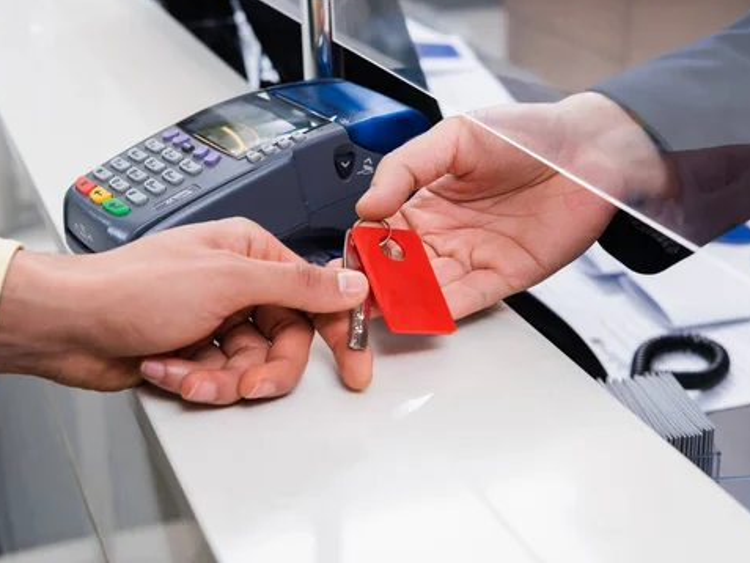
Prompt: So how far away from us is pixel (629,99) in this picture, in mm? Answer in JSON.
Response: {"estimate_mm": 692}

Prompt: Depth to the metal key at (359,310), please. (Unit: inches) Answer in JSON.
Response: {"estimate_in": 31.3}

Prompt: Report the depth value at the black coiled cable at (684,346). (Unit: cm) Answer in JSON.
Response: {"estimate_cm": 92.3}

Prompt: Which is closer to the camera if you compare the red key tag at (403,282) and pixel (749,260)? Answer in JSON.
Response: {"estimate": "pixel (749,260)"}

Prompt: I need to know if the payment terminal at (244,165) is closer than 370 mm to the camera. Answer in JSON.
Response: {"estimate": false}

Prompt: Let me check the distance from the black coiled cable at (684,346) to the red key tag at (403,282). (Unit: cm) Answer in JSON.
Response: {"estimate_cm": 18.9}

